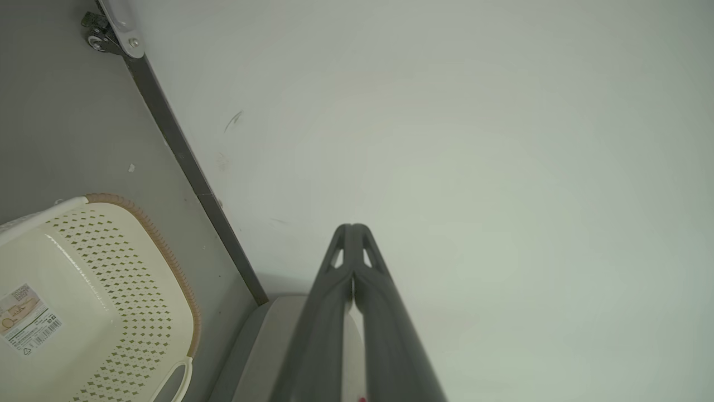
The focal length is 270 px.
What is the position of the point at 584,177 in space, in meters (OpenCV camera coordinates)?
(0.394, -0.032, 0.464)

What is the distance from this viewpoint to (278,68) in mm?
452

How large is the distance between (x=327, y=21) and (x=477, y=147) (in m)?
0.313

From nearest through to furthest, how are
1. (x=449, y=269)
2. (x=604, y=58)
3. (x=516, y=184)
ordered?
1. (x=604, y=58)
2. (x=516, y=184)
3. (x=449, y=269)

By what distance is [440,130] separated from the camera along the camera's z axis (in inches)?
18.13

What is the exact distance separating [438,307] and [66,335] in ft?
2.297

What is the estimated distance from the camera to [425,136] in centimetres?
46.9

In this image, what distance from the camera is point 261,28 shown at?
1.392ft

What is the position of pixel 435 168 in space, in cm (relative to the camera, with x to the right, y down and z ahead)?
(14.2, -4.8, 49.5)

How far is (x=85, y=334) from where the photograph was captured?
0.387 metres

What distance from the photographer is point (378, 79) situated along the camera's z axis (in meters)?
0.437

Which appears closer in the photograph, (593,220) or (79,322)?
(79,322)

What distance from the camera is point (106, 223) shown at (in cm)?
34.4

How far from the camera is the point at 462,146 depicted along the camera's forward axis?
0.467 metres

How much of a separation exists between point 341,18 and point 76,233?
0.471 metres

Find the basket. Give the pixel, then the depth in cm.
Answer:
(83,296), 38.7 cm

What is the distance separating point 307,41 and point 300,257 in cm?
45.6
